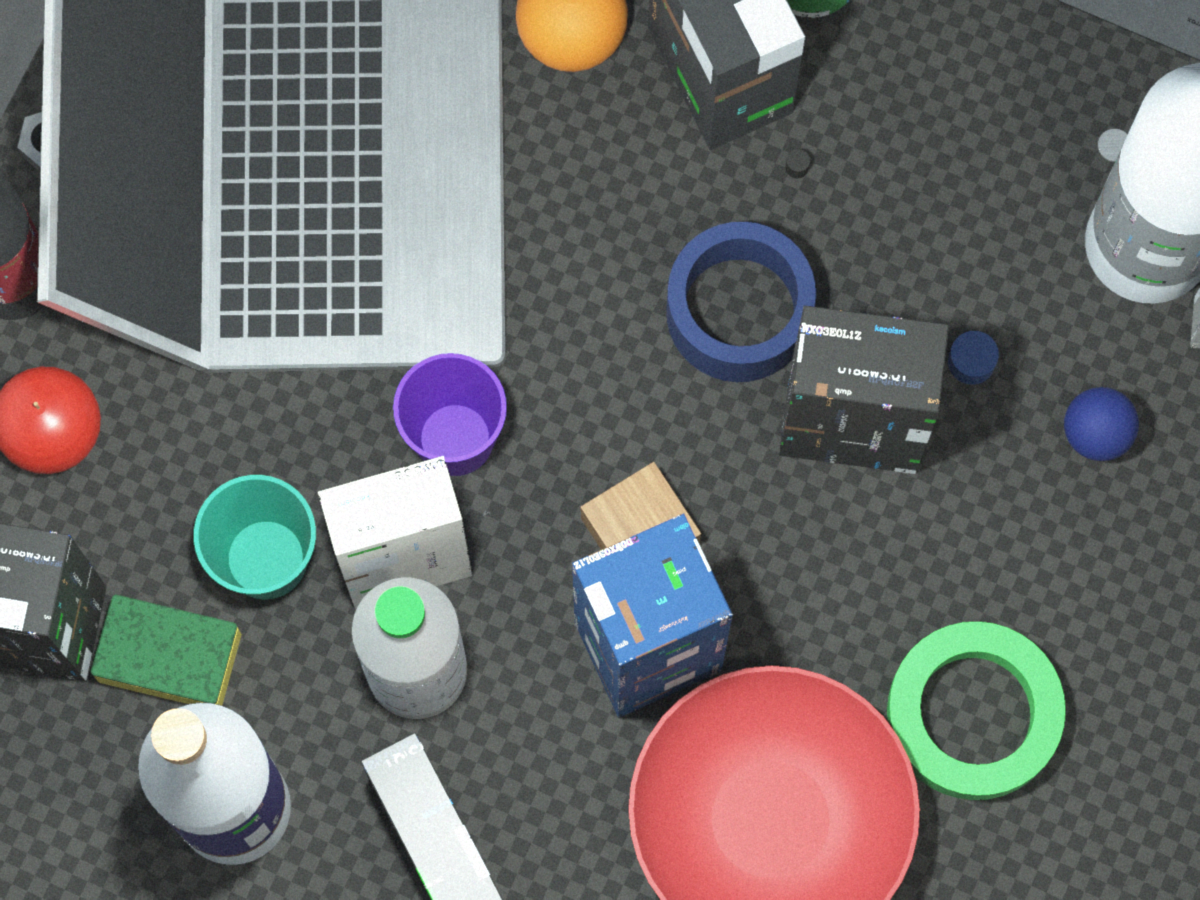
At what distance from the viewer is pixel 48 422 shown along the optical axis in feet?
7.234

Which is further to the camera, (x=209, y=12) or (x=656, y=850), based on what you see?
(x=209, y=12)

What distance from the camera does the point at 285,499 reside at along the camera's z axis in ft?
7.226

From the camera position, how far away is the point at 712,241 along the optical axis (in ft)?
7.393

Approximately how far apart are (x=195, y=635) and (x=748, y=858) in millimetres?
394

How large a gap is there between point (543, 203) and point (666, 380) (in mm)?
153

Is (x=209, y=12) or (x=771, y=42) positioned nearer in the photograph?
(x=771, y=42)

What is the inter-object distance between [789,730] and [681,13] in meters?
0.480

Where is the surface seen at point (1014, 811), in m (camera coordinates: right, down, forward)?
(0.275, 0.240, 2.207)

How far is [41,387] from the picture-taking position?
7.255 ft

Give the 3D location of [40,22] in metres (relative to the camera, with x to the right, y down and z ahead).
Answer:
(-0.454, -0.347, 2.700)

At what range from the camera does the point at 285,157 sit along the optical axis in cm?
230.5

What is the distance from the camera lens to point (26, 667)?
221.2cm

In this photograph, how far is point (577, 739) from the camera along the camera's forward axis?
2.219 metres

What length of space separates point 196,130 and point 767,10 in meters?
0.408

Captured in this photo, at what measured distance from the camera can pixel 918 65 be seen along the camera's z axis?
91.94 inches
